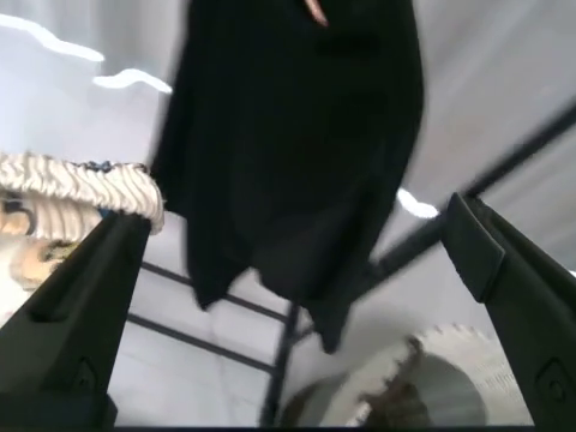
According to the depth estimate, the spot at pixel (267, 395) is 98 cm from the camera.
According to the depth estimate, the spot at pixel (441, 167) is 135 cm from the camera.
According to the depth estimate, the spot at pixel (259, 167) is 36 cm from the camera.
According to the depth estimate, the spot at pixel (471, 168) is 131 cm from the camera.
